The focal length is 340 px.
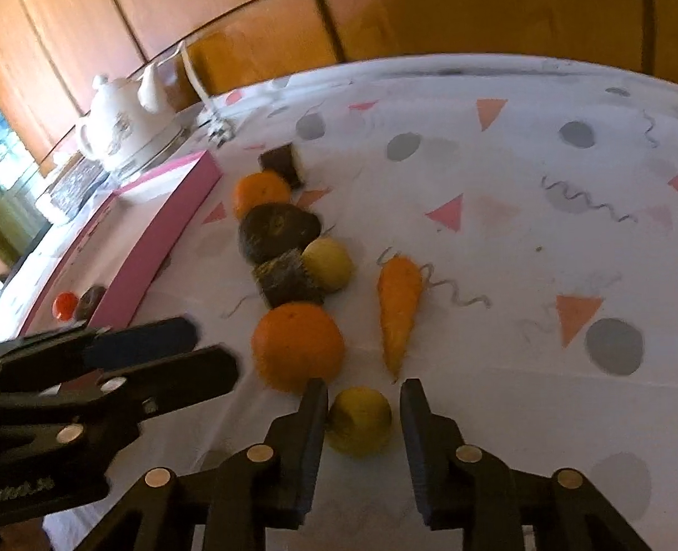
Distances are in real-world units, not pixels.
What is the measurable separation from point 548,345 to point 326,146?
0.240m

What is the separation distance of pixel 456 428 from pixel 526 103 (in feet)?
0.781

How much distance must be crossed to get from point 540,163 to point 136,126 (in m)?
0.515

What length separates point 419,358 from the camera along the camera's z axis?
14.0 cm

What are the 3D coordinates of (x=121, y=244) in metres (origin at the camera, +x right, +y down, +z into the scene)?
(-0.231, -0.036, 0.309)

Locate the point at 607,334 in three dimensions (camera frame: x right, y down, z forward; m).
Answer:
(0.117, 0.024, 0.114)

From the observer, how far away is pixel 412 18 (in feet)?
1.024

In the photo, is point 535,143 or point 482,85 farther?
point 482,85

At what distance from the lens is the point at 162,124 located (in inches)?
17.68

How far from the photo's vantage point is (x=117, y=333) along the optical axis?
12.8 cm

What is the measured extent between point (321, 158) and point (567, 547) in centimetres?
28.9

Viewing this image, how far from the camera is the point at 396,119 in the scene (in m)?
0.260

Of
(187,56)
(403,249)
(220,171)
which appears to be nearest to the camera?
(403,249)

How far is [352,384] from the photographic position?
0.142 metres

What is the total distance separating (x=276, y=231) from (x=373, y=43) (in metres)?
0.323

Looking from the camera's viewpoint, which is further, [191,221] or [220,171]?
[220,171]

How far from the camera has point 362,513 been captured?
10.3 cm

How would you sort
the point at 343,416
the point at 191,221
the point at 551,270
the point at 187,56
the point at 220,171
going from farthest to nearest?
the point at 187,56, the point at 220,171, the point at 191,221, the point at 551,270, the point at 343,416

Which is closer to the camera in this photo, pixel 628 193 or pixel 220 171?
pixel 628 193

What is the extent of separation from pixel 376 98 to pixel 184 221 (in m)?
0.227

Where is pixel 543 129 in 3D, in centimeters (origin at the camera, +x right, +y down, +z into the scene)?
(15.1, -11.4, 20.8)

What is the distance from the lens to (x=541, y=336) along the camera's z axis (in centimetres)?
12.6

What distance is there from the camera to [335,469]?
0.386 ft
